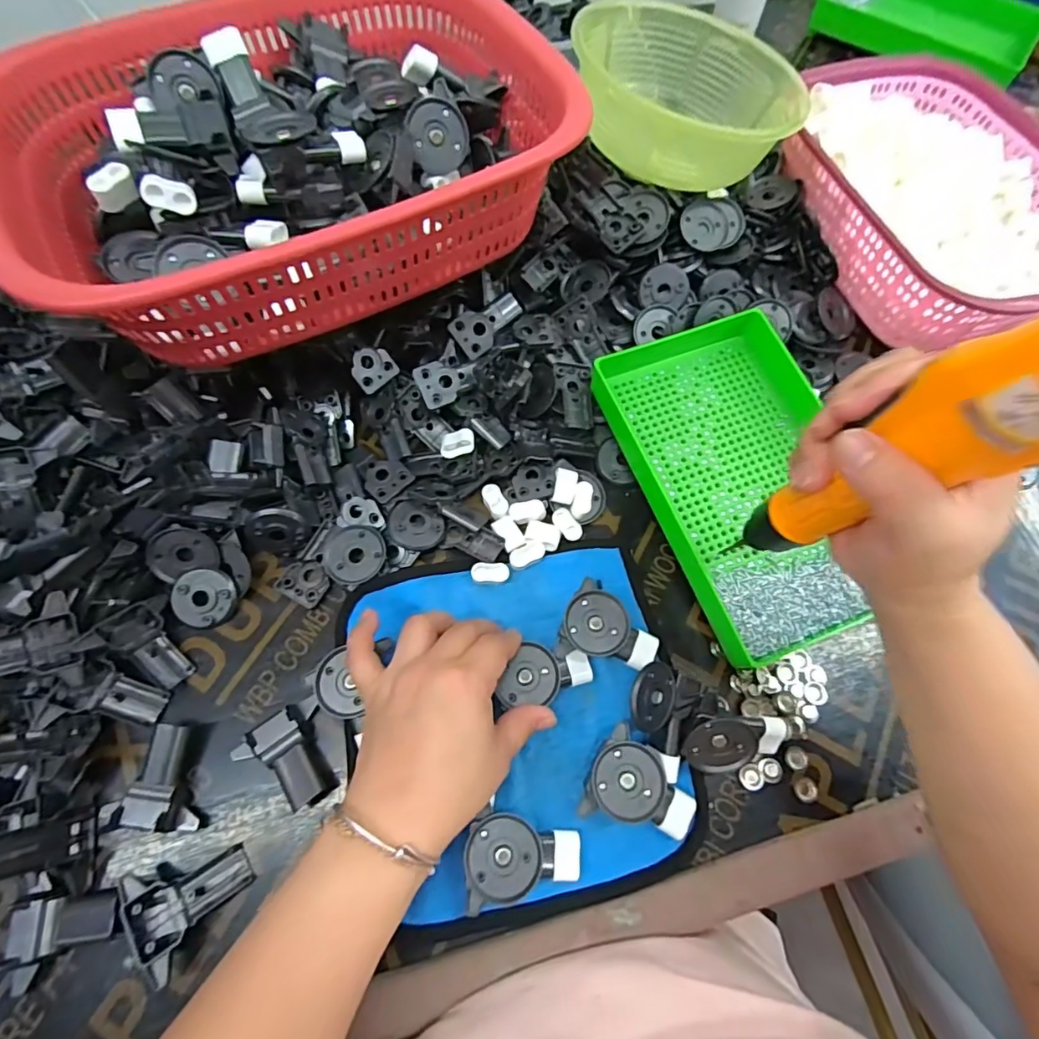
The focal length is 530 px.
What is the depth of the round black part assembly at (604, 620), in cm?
36.3
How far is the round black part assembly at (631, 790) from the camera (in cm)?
32.5
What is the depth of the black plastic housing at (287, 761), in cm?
32.9
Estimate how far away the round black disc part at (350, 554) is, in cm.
37.6
